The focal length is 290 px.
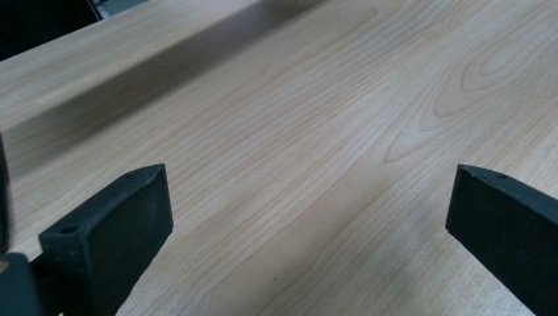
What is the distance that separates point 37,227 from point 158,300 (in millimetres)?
86

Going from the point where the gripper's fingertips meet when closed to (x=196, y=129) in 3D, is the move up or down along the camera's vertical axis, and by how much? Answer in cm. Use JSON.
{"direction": "up", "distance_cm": 2.5}

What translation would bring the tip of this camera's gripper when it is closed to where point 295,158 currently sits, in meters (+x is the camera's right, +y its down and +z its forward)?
(-0.001, -0.007, 0.033)

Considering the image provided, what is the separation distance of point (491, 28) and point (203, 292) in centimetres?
24.4

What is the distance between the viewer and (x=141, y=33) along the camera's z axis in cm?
29.5

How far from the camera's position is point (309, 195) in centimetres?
13.1

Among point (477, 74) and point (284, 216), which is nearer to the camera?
point (284, 216)

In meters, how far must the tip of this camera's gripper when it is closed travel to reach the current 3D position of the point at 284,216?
0.023

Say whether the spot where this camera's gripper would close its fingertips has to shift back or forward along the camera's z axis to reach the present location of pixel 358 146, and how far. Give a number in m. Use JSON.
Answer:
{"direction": "forward", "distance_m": 0.032}

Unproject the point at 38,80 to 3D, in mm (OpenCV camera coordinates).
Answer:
(-220, -71, 260)

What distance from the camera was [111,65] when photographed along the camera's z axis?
0.839 ft

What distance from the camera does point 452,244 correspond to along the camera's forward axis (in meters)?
0.107

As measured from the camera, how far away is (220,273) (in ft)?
0.373

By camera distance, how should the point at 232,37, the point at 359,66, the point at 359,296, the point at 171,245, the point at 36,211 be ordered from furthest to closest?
1. the point at 232,37
2. the point at 359,66
3. the point at 36,211
4. the point at 171,245
5. the point at 359,296

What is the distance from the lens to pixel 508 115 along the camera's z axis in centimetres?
14.4

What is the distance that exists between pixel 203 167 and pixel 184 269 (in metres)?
0.054

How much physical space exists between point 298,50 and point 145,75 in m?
0.126

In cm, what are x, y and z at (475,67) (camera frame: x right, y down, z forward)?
(11.9, -5.5, 17.2)

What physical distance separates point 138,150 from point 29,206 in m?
0.063

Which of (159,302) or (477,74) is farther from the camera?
(477,74)

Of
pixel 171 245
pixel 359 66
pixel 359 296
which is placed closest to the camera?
pixel 359 296

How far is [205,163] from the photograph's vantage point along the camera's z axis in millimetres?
155

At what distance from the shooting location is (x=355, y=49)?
20.7cm

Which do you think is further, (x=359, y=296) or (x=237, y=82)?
(x=237, y=82)

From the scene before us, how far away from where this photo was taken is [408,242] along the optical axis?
0.110 m

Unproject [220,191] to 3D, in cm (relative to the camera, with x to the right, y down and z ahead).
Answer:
(-2.9, 1.6, 14.1)

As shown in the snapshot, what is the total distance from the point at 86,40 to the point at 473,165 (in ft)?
1.227
